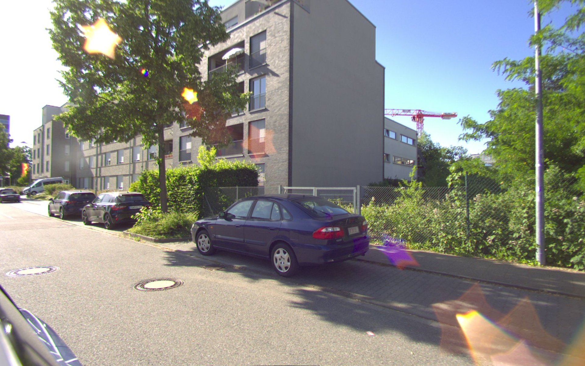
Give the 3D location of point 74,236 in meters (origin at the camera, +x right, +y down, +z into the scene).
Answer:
(-7.11, 1.76, 10.13)

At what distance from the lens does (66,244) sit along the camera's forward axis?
331 inches

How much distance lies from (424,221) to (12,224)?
16.8 meters

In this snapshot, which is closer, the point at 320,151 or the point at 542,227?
the point at 542,227

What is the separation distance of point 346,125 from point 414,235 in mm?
17230

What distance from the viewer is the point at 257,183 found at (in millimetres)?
16634

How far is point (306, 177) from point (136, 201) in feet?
35.1

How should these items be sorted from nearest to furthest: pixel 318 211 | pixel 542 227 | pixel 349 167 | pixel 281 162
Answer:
pixel 318 211 < pixel 542 227 < pixel 281 162 < pixel 349 167

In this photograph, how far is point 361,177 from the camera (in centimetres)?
2567

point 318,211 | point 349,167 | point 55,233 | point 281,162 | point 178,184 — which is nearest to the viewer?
point 318,211

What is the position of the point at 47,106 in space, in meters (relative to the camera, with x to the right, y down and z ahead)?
(-44.11, -13.36, 55.74)

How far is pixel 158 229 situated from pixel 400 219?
7393 millimetres

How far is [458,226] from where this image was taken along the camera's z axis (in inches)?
282

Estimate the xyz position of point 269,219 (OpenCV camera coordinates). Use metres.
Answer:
(-0.38, 0.74, 6.27)

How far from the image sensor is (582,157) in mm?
8511

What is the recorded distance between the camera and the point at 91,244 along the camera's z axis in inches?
345

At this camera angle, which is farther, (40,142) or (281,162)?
(40,142)

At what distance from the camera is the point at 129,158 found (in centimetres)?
3508

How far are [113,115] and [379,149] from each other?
23410 mm

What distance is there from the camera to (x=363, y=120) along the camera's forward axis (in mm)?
26166

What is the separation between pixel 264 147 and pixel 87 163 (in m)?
38.1

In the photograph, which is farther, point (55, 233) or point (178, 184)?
point (178, 184)

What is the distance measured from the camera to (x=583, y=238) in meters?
5.74
